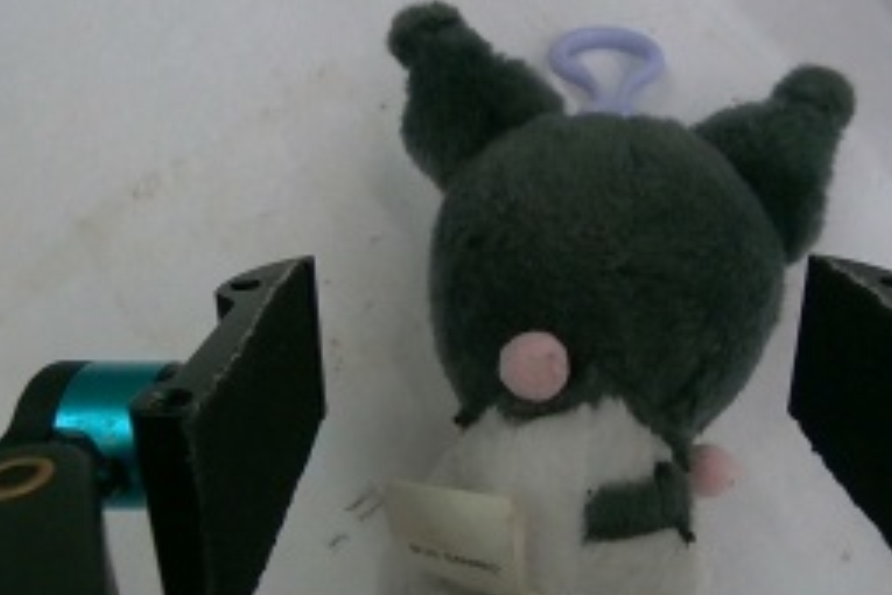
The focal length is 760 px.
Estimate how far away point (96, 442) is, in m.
0.076
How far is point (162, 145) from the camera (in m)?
0.189
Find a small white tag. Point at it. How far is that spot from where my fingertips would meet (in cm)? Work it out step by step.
Where the fingertips would meet: at (538, 337), depth ≈ 11.2 cm
Small white tag: at (456, 530), depth ≈ 7.8 cm
Ahead = object depth - fingertip depth = 7.8 - 11.2 = -3.4 cm
Right of the fingertips ≈ -1.1 cm
Down from the fingertips ≈ 1.7 cm
Straight-line distance = sqrt(ahead^2 + right^2 + down^2) = sqrt((-3.4)^2 + (-1.1)^2 + 1.7^2) = 4.0 cm
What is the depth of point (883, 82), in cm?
18.0
